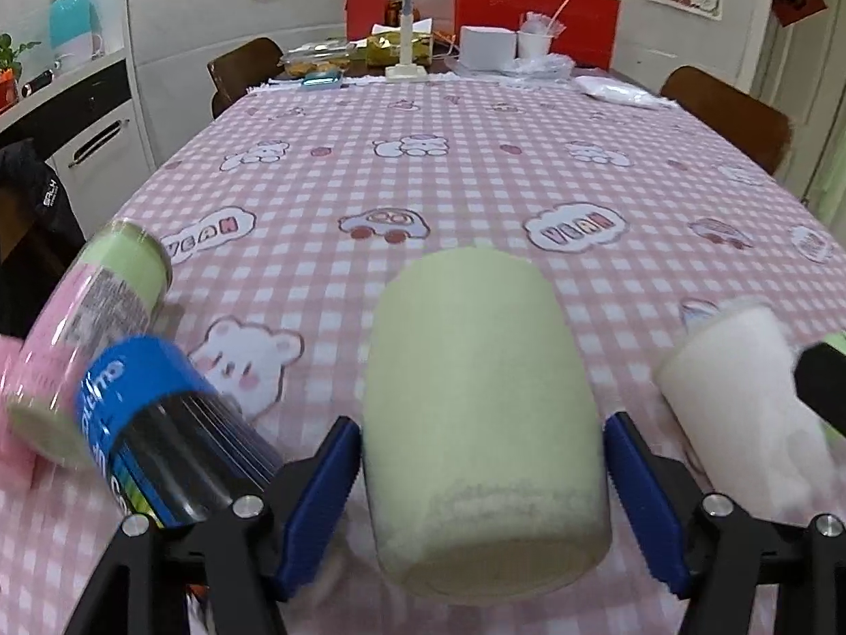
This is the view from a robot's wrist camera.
In reality, the pale green roll at [482, 423] is 63 mm wide.
The pale green roll at [482, 423] and the blue-lidded black can at [175, 454] are 91 mm apart.
